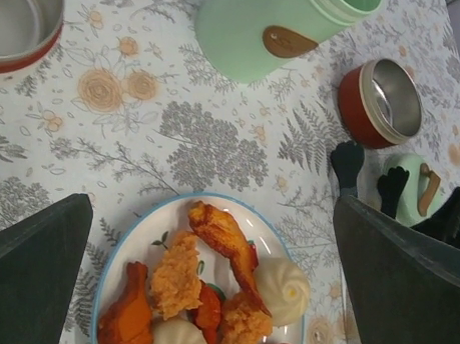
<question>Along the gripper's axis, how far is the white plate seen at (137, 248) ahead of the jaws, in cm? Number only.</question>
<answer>7.4</answer>
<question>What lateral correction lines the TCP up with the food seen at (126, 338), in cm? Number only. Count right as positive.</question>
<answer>-5.9</answer>
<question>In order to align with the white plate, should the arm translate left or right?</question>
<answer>left</answer>
